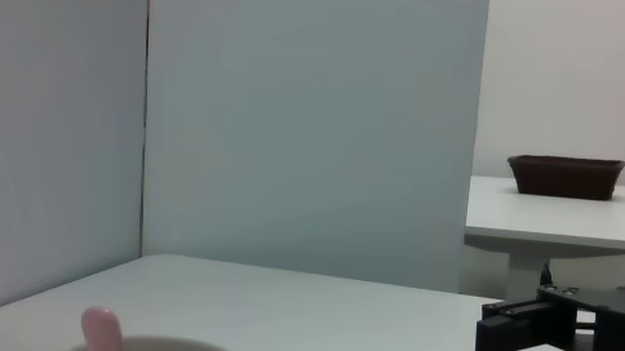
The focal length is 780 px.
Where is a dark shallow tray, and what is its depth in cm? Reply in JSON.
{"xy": [567, 176], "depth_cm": 193.8}
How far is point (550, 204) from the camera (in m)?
1.805
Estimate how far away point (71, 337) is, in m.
0.632
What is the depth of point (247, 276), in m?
0.868
